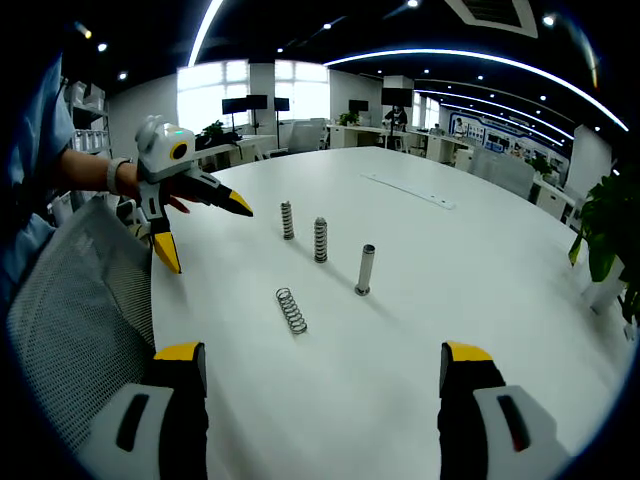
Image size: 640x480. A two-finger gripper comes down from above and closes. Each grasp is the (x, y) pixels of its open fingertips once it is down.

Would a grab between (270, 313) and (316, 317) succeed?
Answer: No

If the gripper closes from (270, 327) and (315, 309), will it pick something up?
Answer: Yes

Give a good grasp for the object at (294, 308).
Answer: [[274, 318], [307, 305]]

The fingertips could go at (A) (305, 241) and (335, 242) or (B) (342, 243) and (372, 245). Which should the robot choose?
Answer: A

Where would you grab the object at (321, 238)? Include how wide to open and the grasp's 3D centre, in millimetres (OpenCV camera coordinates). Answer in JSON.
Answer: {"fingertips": [[305, 235], [337, 250]], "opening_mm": 53, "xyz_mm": [-4, -7, 264]}

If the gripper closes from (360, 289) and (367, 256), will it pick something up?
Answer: Yes

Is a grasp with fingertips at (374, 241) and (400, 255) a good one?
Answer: No

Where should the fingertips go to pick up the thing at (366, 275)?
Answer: [[347, 261], [385, 283]]

